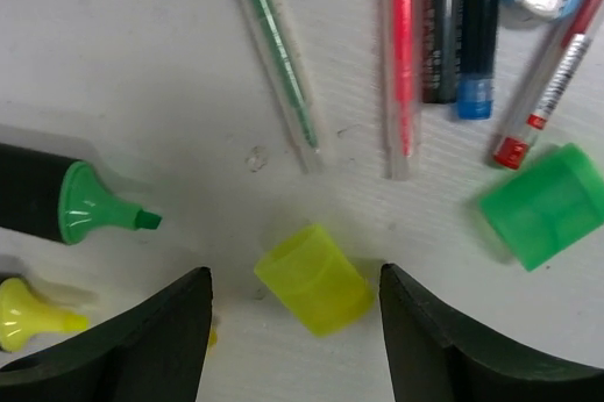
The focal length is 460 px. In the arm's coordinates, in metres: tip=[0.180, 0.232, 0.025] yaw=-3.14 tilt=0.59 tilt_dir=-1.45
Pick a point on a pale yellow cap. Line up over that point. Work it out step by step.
Pale yellow cap: at (307, 273)
Where the gripper would land: (295, 275)
Gap right in the picture ≈ 0.004 m
Gap up in the picture ≈ 0.003 m
Picture right, in the arm's axes = (cos(yaw), sin(yaw)) = (cos(-3.14), sin(-3.14)) = (-1.000, -0.002)
Picture up, in the arm's axes = (-sin(yaw), cos(yaw)) = (0.002, -1.000)
Move = gap right · picture right + gap up · picture up = 0.004 · (-1.000, -0.002) + 0.003 · (0.002, -1.000) = (-0.004, -0.003) m
Target = tip + move = (0.180, 0.232) + (-0.004, -0.003) = (0.176, 0.229) m
Length of the move = √((-0.004)² + (-0.003)²) = 0.005 m
Lined up to begin with (within 0.02 m)? 0.005 < 0.02, so yes
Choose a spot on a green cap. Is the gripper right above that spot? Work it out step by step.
Green cap: at (559, 200)
Where the gripper would land: (295, 275)
Gap right in the picture ≈ 0.075 m
Gap up in the picture ≈ 0.028 m
Picture right, in the arm's axes = (cos(yaw), sin(yaw)) = (cos(-3.14), sin(-3.14)) = (-1.000, -0.002)
Picture up, in the arm's axes = (-sin(yaw), cos(yaw)) = (0.002, -1.000)
Move = gap right · picture right + gap up · picture up = 0.075 · (-1.000, -0.002) + 0.028 · (0.002, -1.000) = (-0.075, -0.028) m
Target = tip + move = (0.180, 0.232) + (-0.075, -0.028) = (0.105, 0.204) m
Length of the move = √((-0.075)² + (-0.028)²) = 0.080 m
Lined up (within 0.02 m)? 0.080 ≥ 0.02, so no
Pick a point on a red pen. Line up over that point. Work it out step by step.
Red pen: at (400, 56)
Where the gripper would land: (295, 275)
Gap right in the picture ≈ 0.030 m
Gap up in the picture ≈ 0.066 m
Picture right, in the arm's axes = (cos(yaw), sin(yaw)) = (cos(-3.14), sin(-3.14)) = (-1.000, -0.002)
Picture up, in the arm's axes = (-sin(yaw), cos(yaw)) = (0.002, -1.000)
Move = gap right · picture right + gap up · picture up = 0.030 · (-1.000, -0.002) + 0.066 · (0.002, -1.000) = (-0.030, -0.066) m
Target = tip + move = (0.180, 0.232) + (-0.030, -0.066) = (0.150, 0.166) m
Length of the move = √((-0.030)² + (-0.066)²) = 0.072 m
Lined up to begin with (within 0.02 m)? 0.072 ≥ 0.02, so no
